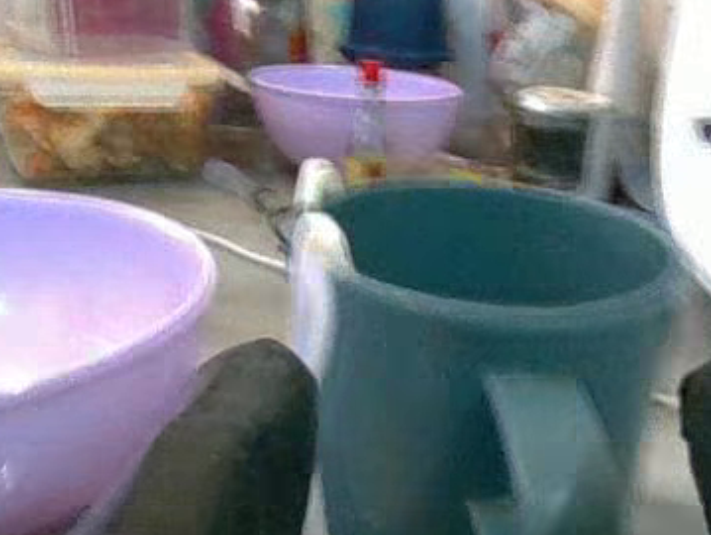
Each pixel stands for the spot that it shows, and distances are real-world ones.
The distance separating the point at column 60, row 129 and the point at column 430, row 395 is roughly 40.4 cm.
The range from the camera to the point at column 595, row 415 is 13.2 cm.
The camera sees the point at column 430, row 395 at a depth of 14.2 cm.
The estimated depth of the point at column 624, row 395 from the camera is 14.5 cm.
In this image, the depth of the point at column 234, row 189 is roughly 51.3 cm.
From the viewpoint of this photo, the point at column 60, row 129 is 48.9 cm away.
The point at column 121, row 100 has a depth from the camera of 48.5 cm.
